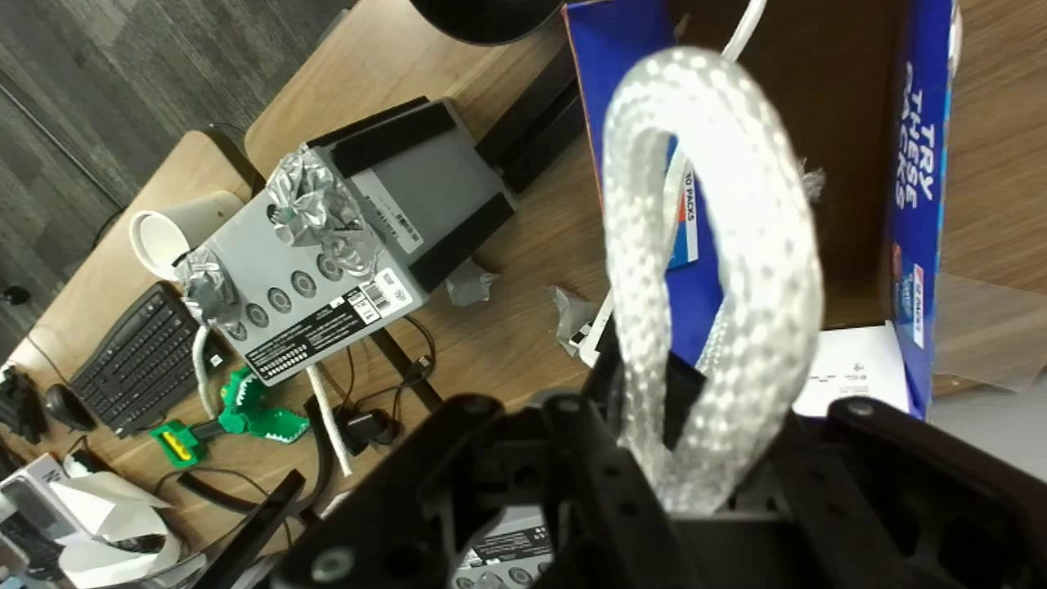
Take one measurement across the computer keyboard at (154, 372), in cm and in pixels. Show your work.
True size ≈ 15.9 cm
Opposite edges: (111, 329), (181, 398)
Size in pixels = sqrt((181 - 111)^2 + (398 - 329)^2) = 98 px
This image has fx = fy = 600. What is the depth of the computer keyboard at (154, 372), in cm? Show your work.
Distance from the camera = focal length * true size / size in pixels = 600 * 15.9 / 98 = 97.3 cm
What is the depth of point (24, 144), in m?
1.96
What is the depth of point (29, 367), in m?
1.20
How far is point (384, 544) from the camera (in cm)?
8.7
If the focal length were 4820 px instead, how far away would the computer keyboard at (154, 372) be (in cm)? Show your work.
Distance from the camera = focal length * true size / size in pixels = 4820 * 15.9 / 98 = 782.0 cm
